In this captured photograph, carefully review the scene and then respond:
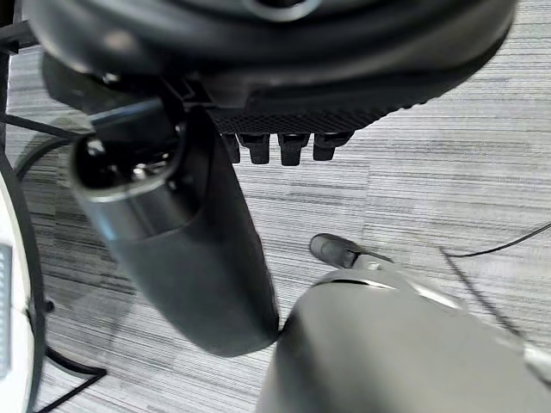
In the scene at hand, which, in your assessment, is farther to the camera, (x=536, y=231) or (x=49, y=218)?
(x=49, y=218)

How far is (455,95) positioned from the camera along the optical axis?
538 mm

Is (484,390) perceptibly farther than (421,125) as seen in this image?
No

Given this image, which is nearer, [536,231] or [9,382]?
[9,382]

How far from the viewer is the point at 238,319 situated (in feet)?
0.214

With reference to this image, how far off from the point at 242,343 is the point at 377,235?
556 millimetres

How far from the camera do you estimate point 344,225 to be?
1.954 feet

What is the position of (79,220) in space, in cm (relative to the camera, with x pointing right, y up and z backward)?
(-60.2, -2.1, -80.3)

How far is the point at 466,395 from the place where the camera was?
0.256 feet

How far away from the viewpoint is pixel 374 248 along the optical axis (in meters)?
0.580

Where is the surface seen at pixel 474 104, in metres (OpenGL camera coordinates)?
(0.406, 0.222, -0.528)

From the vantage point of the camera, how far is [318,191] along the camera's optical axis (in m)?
0.610

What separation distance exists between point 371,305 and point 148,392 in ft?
2.942

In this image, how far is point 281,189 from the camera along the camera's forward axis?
63.5cm

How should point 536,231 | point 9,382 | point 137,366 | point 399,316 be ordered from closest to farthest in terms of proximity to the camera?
point 399,316 < point 9,382 < point 536,231 < point 137,366

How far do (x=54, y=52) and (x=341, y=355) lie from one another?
88 mm

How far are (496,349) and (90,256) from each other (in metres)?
0.949

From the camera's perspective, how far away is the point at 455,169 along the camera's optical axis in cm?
53.8

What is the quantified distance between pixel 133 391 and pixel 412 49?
99.3cm

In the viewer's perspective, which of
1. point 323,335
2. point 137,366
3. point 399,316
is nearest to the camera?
point 323,335

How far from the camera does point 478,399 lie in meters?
0.078

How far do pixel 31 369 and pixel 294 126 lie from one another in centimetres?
58.0

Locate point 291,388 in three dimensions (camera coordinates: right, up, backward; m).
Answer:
(0.004, -0.046, -0.068)
